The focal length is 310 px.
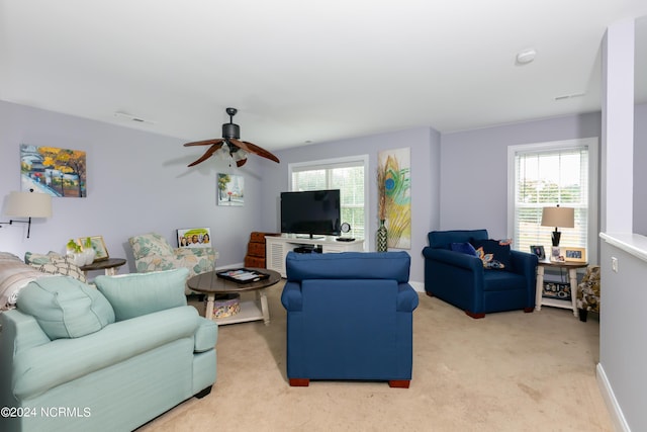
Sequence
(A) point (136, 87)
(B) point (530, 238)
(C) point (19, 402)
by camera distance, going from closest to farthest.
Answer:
1. (C) point (19, 402)
2. (A) point (136, 87)
3. (B) point (530, 238)

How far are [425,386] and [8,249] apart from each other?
4352mm

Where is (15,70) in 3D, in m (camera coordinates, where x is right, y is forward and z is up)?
(-2.59, 2.62, 1.22)

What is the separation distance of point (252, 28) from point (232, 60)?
1.59ft

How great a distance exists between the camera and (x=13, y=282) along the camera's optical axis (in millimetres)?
1749

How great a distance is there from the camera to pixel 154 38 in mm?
2148

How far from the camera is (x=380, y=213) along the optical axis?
481 centimetres

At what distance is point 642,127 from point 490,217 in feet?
5.92

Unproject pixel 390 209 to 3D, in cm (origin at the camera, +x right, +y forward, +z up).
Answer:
(101, 471, 9)

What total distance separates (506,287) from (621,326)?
5.99 ft

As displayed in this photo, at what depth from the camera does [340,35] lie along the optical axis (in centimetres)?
212

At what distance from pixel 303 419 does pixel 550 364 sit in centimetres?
194

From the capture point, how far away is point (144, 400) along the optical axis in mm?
1660

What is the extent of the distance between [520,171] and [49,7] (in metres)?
4.95

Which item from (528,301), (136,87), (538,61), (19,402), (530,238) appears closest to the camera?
(19,402)

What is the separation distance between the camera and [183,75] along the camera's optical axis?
107 inches

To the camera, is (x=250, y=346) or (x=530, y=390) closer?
(x=530, y=390)

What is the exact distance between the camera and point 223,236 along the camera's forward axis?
18.6 feet

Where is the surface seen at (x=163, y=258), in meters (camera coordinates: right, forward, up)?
(-2.00, 3.91, -0.53)

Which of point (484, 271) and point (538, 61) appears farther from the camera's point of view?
point (484, 271)

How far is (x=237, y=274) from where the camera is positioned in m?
3.35

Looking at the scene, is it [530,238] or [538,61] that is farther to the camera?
[530,238]

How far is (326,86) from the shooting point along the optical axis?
298cm
